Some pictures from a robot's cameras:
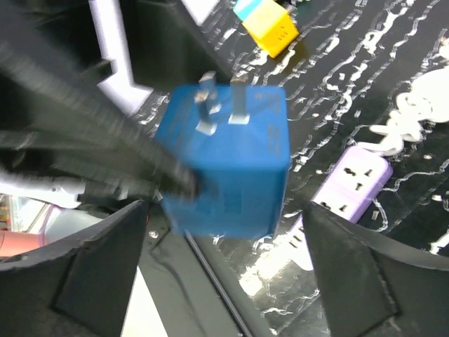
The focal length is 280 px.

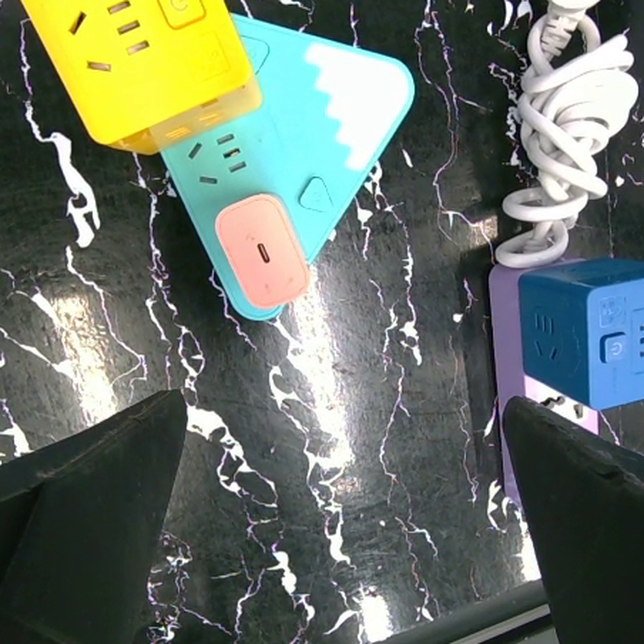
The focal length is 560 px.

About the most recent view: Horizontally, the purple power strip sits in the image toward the right.
